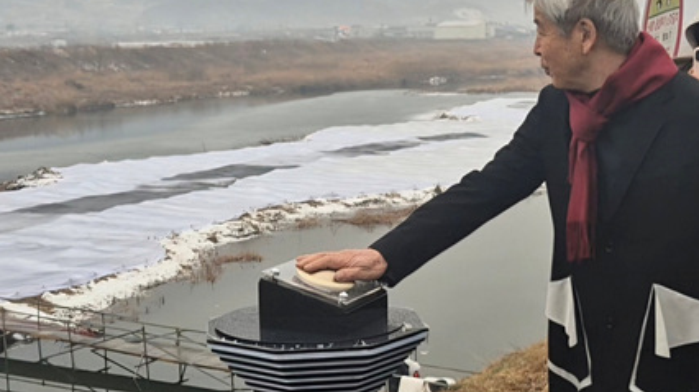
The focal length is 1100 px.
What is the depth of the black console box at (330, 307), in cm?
218.4
